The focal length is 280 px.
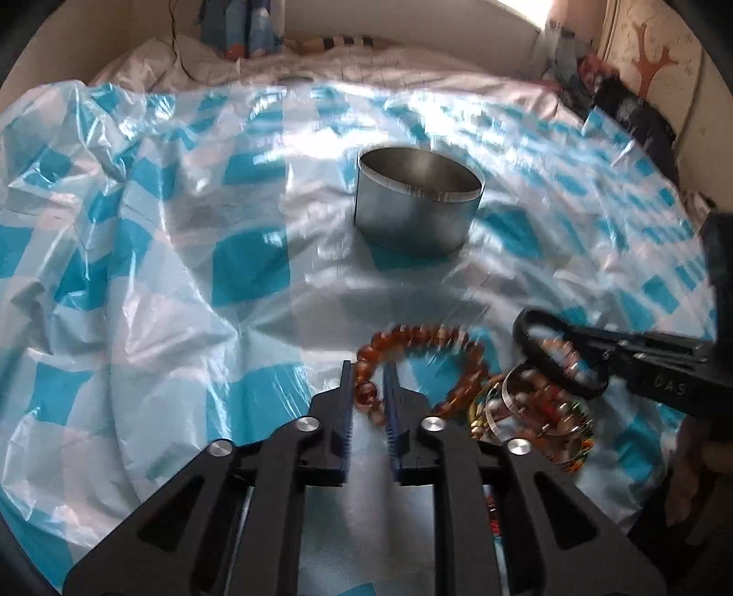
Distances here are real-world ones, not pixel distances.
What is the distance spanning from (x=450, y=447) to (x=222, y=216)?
0.211 meters

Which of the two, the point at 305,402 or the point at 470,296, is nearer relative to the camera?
the point at 305,402

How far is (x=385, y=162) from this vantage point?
0.217 m

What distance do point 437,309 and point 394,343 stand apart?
0.121 ft

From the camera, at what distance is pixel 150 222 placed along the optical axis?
16.6 cm

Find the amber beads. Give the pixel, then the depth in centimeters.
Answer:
[412, 339], 15.3 centimeters

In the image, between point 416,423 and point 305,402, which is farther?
point 305,402

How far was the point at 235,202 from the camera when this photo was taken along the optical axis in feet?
0.656

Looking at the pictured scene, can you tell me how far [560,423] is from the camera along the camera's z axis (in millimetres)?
118

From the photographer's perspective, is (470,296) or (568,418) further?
(470,296)

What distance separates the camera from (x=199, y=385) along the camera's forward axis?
119 mm

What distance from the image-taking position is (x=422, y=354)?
0.493 ft

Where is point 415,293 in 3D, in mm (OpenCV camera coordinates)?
(32, -3, 174)

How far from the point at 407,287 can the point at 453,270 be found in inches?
1.56

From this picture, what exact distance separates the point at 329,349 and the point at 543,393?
12.3cm

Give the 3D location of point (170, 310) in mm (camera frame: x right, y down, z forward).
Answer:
(-113, 7, 137)

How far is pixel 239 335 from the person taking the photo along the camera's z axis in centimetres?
14.9

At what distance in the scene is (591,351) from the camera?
0.135 metres
